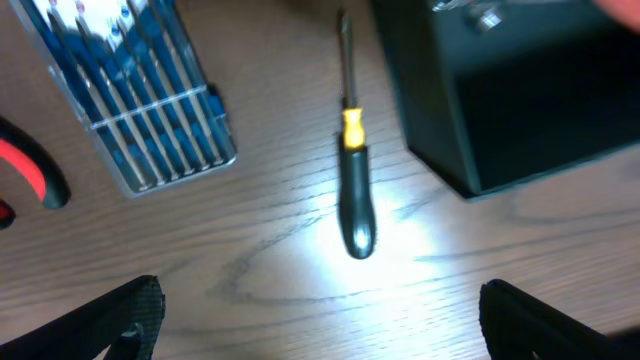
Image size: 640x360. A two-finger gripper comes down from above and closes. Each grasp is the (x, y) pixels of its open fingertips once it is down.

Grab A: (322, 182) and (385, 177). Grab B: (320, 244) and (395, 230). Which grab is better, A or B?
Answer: B

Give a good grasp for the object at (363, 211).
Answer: [[323, 207], [391, 210]]

